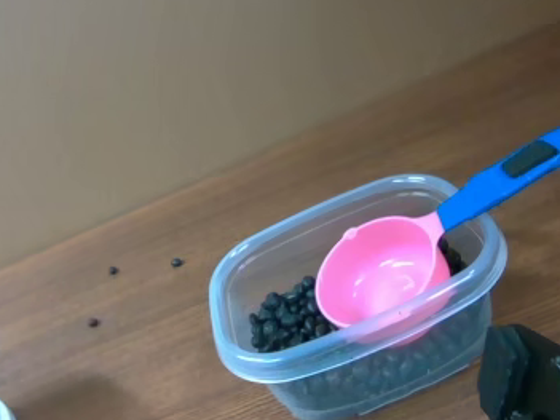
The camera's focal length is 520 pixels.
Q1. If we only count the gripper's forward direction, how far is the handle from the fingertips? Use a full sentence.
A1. Looking down the gripper's axis, the fingertips are behind the handle by 0.161 metres.

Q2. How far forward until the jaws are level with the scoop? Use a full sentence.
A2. Depth-wise, along the approach, the scoop lies in front of the fingers by 0.177 metres.

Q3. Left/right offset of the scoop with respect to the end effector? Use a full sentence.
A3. The side offset from the fingertips to the scoop works out to 0.079 metres right.

